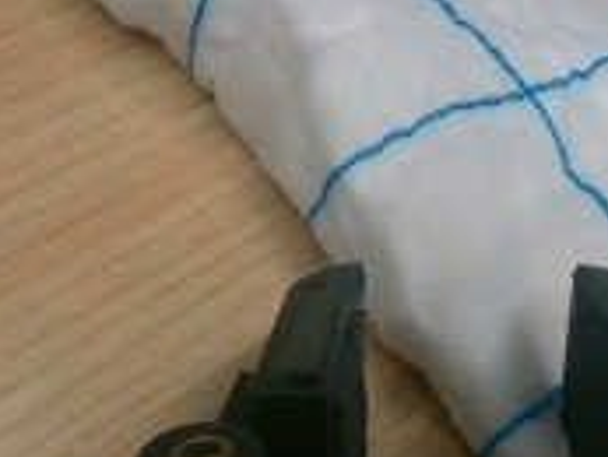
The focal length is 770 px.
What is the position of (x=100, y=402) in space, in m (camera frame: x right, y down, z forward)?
(-0.029, 0.025, 0.113)

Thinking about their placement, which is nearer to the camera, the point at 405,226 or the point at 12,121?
the point at 405,226

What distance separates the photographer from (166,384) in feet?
0.376

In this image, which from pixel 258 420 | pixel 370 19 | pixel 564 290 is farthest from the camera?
pixel 370 19

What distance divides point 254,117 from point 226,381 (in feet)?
0.149

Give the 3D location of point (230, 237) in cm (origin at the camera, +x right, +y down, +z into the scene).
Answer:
(-1.2, 0.2, 13.1)

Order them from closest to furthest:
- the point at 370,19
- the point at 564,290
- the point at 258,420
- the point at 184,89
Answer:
the point at 258,420, the point at 564,290, the point at 370,19, the point at 184,89

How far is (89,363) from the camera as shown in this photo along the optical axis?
11.7cm

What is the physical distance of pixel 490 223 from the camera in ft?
0.380

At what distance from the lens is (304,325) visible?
0.082 m

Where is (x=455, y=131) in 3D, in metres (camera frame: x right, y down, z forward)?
(0.024, -0.015, 0.122)

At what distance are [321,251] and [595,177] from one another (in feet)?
0.159

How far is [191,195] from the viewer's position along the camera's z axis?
13.6cm

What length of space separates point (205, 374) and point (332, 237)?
1.12 inches

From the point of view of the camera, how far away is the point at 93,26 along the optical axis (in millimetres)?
163

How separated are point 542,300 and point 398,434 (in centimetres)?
2.9

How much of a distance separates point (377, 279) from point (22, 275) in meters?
0.057

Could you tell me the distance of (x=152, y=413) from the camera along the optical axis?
0.112 m

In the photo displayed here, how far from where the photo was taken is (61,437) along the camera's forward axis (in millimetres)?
110

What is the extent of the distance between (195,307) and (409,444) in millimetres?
40

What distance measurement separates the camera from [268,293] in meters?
0.124

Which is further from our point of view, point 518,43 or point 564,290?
point 518,43

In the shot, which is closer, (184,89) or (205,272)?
(205,272)
